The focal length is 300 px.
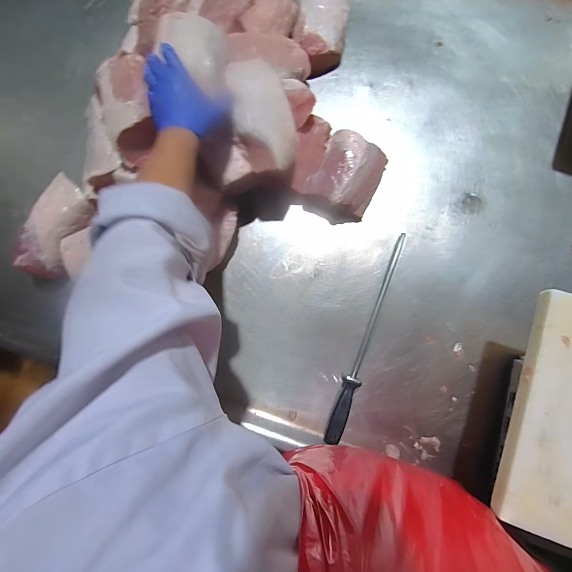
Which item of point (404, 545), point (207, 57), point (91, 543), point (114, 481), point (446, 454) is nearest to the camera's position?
point (91, 543)

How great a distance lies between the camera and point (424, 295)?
1.909 feet

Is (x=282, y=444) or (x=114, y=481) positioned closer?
(x=114, y=481)

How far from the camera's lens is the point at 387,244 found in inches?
23.69

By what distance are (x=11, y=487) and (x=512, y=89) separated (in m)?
0.915

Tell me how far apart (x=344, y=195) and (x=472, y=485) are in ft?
1.903

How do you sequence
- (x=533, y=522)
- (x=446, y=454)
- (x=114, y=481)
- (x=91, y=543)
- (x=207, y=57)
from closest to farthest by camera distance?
(x=91, y=543) → (x=114, y=481) → (x=533, y=522) → (x=207, y=57) → (x=446, y=454)

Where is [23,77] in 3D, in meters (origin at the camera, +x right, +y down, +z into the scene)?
(-0.659, -0.523, 0.753)

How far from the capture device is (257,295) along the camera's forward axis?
0.620 meters

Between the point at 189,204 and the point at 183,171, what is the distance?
0.095 m

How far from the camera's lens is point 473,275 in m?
0.586

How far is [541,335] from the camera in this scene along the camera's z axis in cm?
39.7

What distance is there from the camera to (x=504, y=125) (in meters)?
0.613

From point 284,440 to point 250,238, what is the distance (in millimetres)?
404

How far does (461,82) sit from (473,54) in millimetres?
66

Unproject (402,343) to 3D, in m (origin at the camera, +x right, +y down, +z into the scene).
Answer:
(0.222, 0.111, 0.575)

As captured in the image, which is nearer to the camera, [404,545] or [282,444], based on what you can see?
[404,545]

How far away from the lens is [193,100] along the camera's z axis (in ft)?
1.450

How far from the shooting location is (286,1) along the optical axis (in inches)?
24.98

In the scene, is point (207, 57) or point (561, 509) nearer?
point (561, 509)

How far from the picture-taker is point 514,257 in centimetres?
58.6

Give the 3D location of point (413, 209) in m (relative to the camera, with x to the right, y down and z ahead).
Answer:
(0.254, -0.152, 0.599)

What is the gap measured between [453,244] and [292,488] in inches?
20.86
